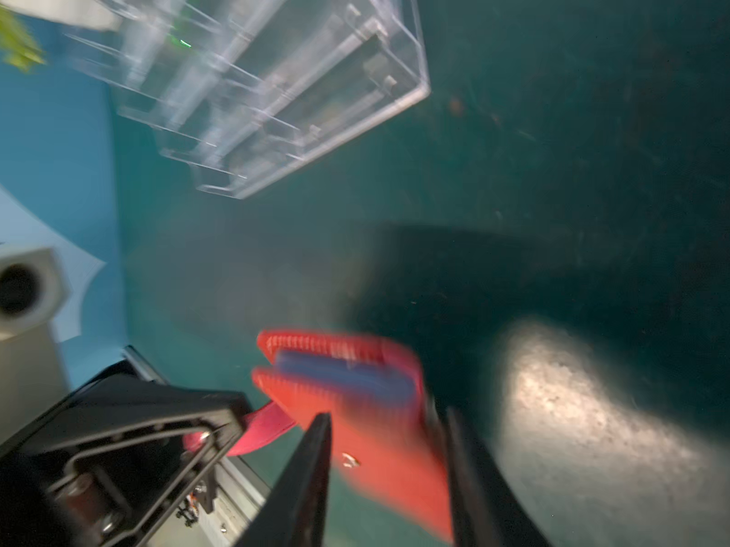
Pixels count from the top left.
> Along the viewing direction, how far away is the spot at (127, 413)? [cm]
roughly 13.4 cm
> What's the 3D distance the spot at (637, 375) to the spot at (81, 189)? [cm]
roughly 76.1 cm
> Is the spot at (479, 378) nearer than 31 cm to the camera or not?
yes
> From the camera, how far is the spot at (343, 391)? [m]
roughly 0.121 m
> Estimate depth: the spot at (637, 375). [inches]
roughly 4.1 in
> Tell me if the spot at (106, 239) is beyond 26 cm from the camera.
yes
